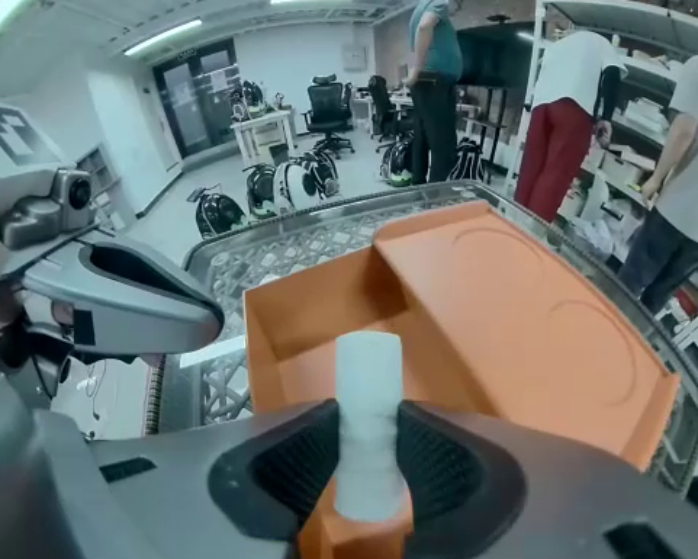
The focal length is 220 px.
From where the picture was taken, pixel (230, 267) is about 32.1 centimetres away.
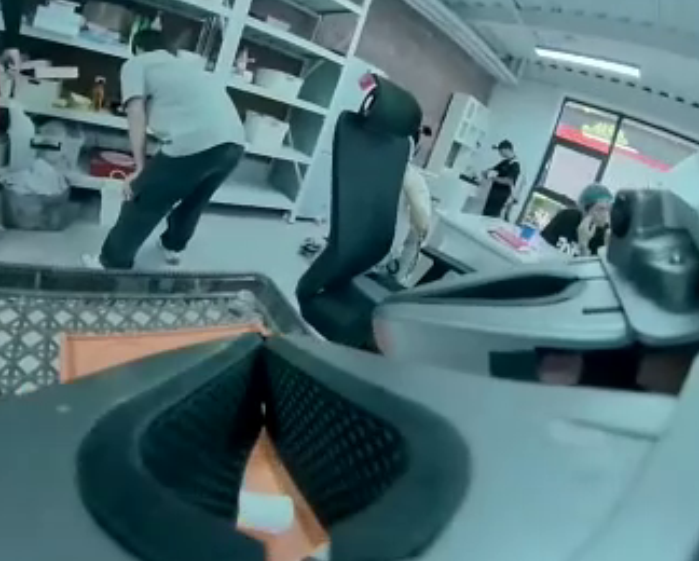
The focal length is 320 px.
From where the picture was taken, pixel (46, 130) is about 110.1 centimetres away.
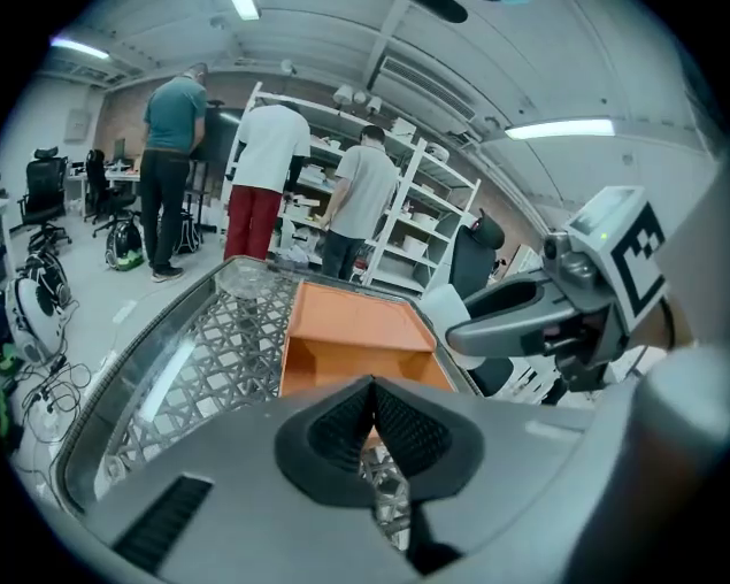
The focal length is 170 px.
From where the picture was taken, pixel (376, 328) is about 28.8 centimetres away.
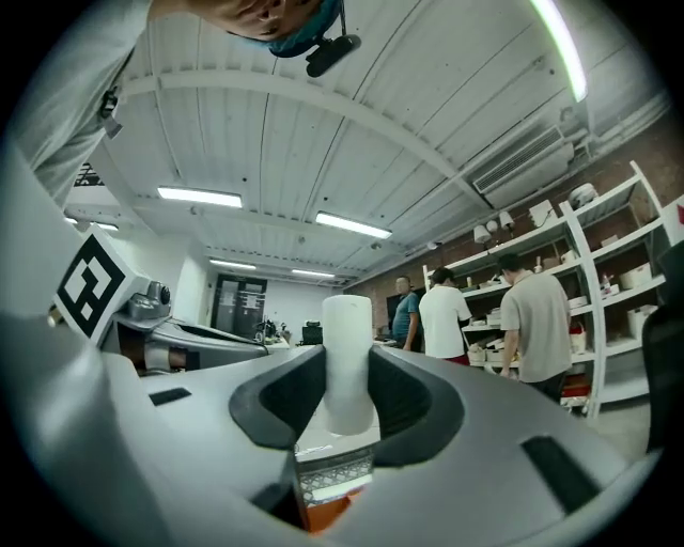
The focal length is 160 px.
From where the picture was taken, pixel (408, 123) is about 114.9 centimetres away.
